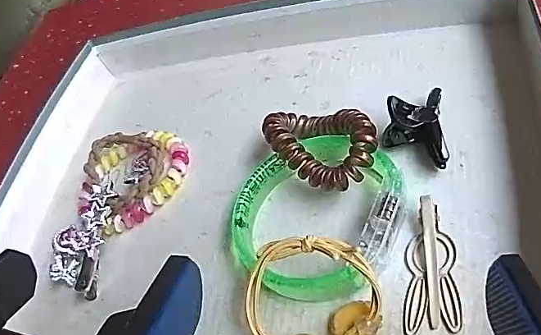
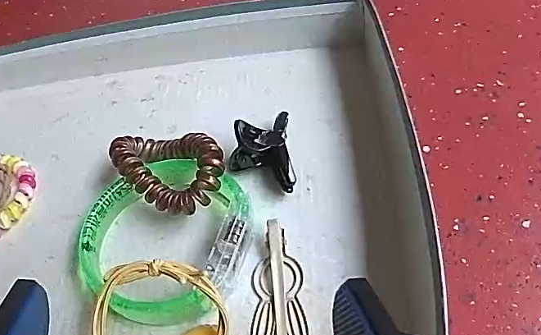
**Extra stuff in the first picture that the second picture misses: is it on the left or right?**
left

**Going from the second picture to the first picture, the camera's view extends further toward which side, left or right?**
left

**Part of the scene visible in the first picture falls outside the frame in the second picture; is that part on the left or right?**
left

